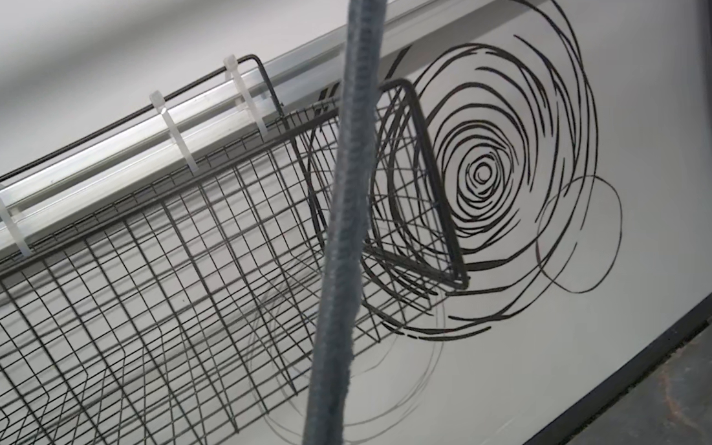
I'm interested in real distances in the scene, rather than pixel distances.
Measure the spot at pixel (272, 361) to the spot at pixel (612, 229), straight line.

397 millimetres

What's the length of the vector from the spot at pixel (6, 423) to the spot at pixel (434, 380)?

363 millimetres

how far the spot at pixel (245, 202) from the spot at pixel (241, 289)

68 millimetres

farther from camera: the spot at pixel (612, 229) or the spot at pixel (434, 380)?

the spot at pixel (612, 229)

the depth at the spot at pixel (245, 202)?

318 millimetres

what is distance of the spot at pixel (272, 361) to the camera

362 millimetres

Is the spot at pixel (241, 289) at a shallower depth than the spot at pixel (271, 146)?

no

